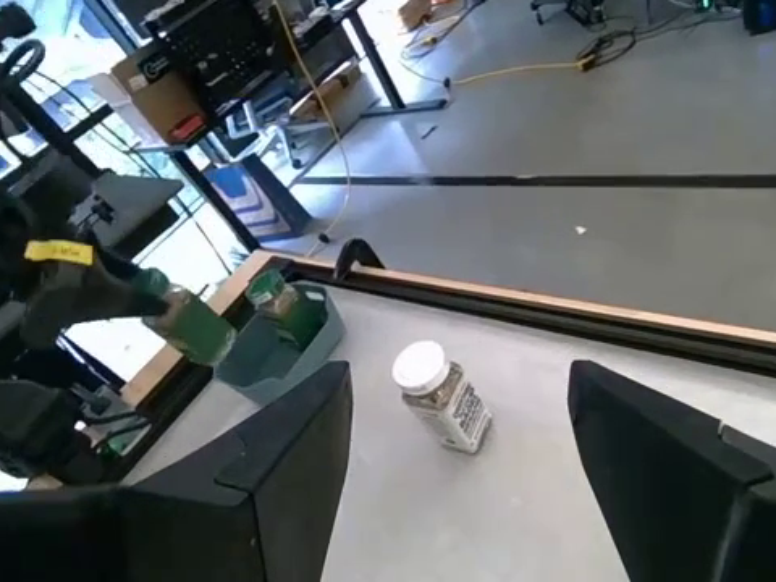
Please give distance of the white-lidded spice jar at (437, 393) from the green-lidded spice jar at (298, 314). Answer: 27.5 cm
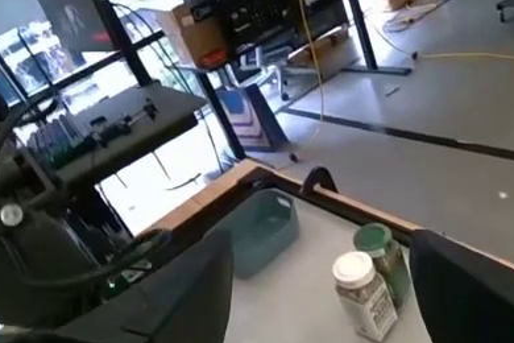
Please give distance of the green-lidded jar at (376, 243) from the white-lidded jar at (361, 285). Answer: 5.9 cm
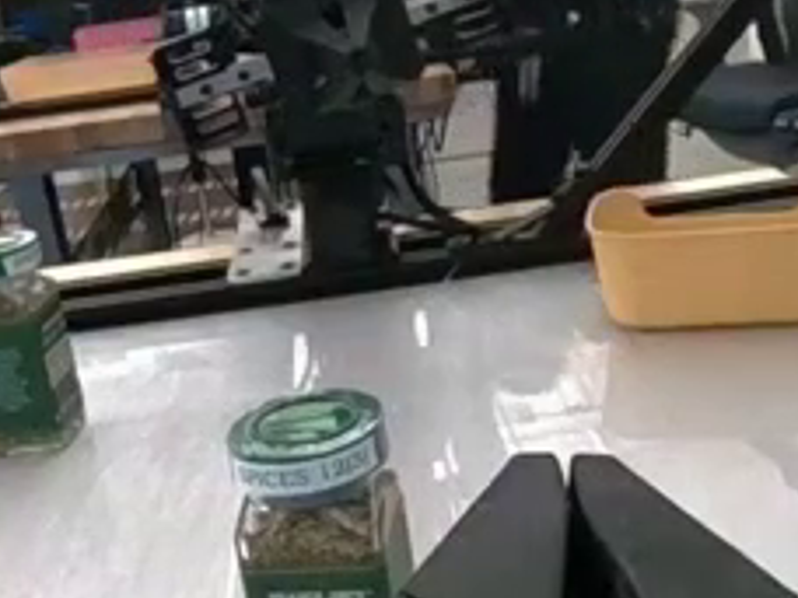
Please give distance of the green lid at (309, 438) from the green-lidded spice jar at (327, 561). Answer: 3.4 cm
